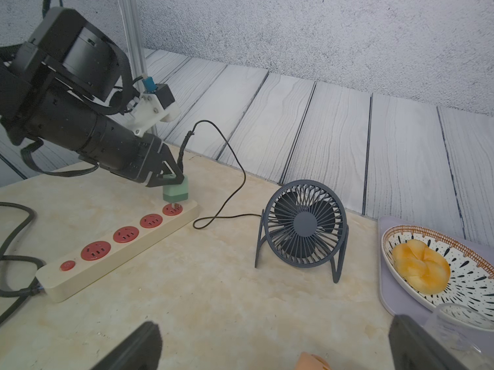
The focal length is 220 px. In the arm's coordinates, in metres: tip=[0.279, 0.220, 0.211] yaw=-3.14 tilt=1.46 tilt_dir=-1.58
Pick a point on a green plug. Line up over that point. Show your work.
Green plug: at (175, 193)
Where the gripper would land: below the image
Offset right in the image ≈ -0.155 m
Offset up in the image ≈ 0.287 m
Image right, in the arm's axes = (cos(yaw), sin(yaw)) = (cos(-3.14), sin(-3.14)) = (-1.000, -0.002)
Image up, in the arm's axes = (-sin(yaw), cos(yaw)) = (0.002, -1.000)
Move = offset right × image right + offset up × image up = -0.155 × (-1.000, -0.002) + 0.287 × (0.002, -1.000) = (0.156, -0.287) m
Target = tip + move = (0.279, 0.220) + (0.156, -0.287) = (0.435, -0.067) m
Distance to move = √(0.156² + (-0.287)²) = 0.327 m
Lined up before moving (within 0.02 m)? 0.327 ≥ 0.02, so no
